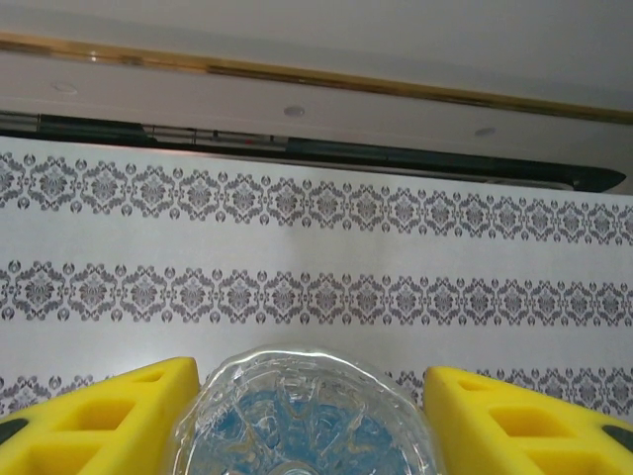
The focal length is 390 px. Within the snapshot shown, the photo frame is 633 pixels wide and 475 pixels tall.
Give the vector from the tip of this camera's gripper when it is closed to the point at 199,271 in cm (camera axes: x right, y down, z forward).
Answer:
(-14.7, 0.6, 41.9)

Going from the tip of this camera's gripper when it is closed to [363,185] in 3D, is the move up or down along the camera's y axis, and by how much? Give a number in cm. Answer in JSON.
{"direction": "up", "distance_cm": 11.6}

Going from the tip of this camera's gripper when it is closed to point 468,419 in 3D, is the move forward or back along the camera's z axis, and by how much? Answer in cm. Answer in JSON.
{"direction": "back", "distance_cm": 2.4}

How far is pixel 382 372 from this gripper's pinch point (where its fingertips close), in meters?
0.473

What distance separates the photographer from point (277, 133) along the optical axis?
9.631ft

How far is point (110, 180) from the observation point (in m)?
0.505

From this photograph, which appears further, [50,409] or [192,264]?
[192,264]

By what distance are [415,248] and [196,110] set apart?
96.36 inches

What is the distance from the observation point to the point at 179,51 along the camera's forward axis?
2.093 metres

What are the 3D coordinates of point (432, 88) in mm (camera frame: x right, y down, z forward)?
(752, -931, 2368)

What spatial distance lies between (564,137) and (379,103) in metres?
1.507

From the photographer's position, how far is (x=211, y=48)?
2070mm

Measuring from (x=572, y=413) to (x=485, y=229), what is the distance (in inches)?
23.25

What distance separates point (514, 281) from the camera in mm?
604

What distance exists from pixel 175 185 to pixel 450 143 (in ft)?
9.549

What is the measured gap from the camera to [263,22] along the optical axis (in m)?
1.877

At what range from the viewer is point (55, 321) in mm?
466

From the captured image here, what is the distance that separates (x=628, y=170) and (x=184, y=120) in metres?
3.809

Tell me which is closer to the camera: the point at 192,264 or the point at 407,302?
the point at 192,264

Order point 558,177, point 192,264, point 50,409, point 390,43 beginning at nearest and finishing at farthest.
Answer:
point 50,409
point 192,264
point 390,43
point 558,177

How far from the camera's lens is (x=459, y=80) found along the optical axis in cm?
228.8

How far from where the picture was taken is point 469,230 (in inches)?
23.81

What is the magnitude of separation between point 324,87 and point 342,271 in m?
2.066

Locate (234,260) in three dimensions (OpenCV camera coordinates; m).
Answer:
(-0.101, 0.027, 0.525)

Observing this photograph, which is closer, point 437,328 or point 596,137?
point 437,328

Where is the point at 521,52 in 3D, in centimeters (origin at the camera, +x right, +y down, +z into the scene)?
(112.7, -99.8, 204.6)

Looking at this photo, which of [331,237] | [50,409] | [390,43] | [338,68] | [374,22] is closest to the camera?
[50,409]
